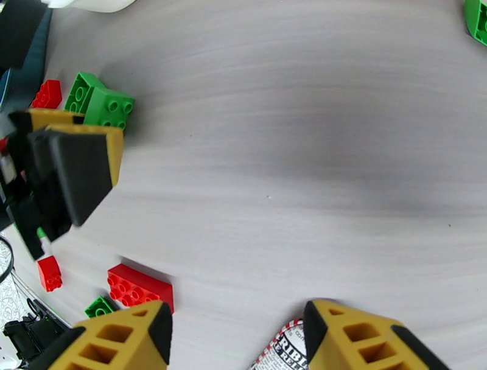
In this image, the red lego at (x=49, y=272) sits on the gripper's left.
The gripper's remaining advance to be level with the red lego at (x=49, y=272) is 12.2 centimetres.
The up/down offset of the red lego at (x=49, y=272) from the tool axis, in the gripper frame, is 14.2 centimetres down.
